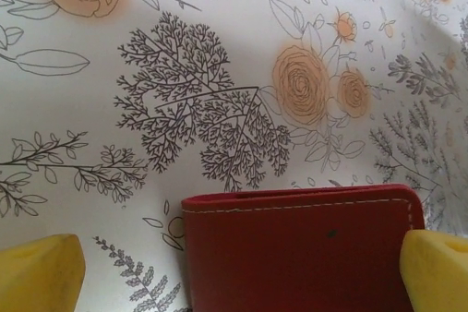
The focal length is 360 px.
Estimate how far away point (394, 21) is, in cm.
24.2
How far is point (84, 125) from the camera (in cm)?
11.2
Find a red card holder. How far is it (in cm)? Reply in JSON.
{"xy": [286, 263], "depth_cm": 10.7}
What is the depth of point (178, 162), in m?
0.13
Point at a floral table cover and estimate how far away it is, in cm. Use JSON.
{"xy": [147, 52], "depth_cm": 12.9}
